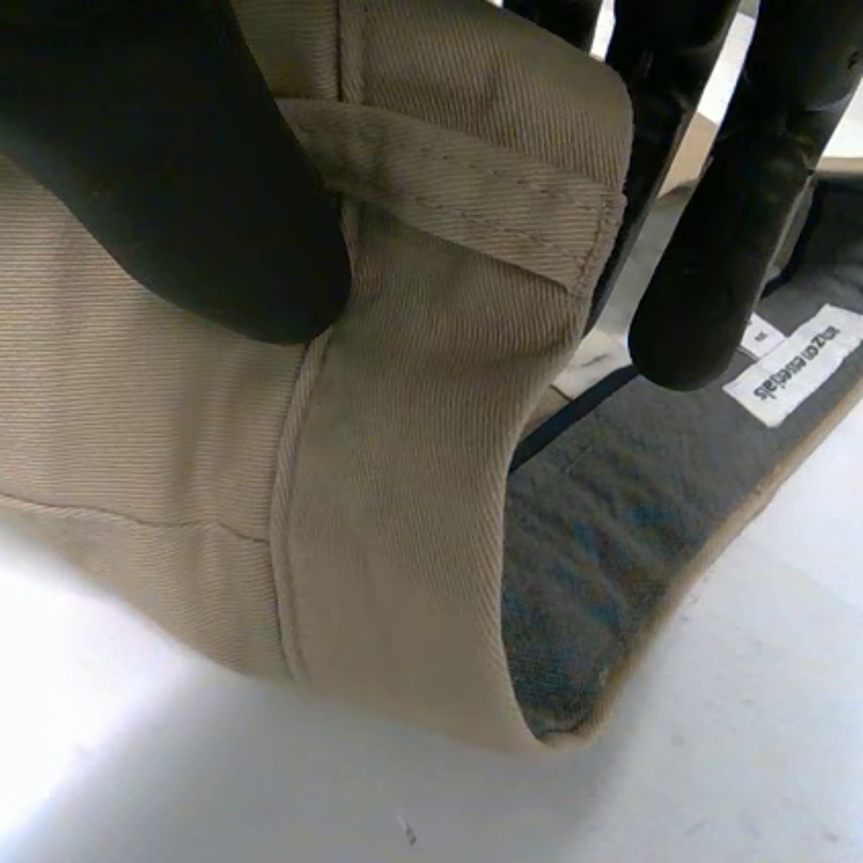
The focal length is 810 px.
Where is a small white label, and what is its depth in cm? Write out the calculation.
Position in the image: (802, 362)
Edges: (786, 340), (824, 381)
Apparent size = √((824 - 786)² + (381 - 340)²) = 56 px
Real size ≈ 1.6 cm
Depth = focal length × real size / apparent size = 810 × 1.6 / 56 = 23.1 cm
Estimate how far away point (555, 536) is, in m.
0.175
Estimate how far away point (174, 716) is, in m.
0.129
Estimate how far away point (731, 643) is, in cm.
16.4
